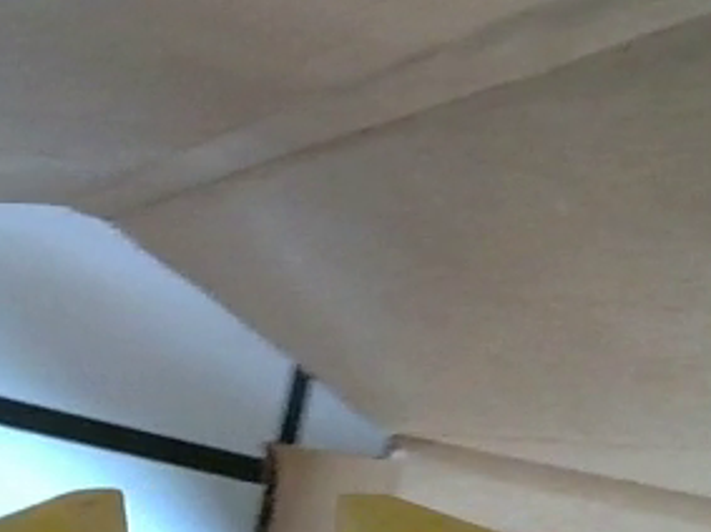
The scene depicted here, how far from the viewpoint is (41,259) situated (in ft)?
0.463

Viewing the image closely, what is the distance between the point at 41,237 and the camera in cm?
14.1

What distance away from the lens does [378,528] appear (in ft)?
0.277

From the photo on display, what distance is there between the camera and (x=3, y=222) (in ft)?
0.454

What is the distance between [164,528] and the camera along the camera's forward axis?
0.150 m
